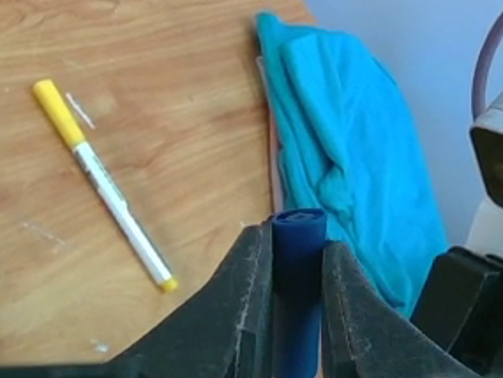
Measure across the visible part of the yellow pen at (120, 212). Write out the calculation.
Real size ≈ 14.2 cm
Opposite edges: (39, 81), (170, 291)
Size in the image = sqrt((170 - 39)^2 + (291 - 81)^2) = 248 px
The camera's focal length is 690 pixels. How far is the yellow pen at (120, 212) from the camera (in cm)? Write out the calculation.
Distance = focal length * real size / size in the image = 690 * 14.2 / 248 = 39.5 cm
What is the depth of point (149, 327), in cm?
38.8
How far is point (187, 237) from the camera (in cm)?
44.4
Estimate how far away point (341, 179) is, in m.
0.545
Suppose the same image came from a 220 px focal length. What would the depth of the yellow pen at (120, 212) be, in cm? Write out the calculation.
Distance = focal length * real size / size in the image = 220 * 14.2 / 248 = 12.6 cm
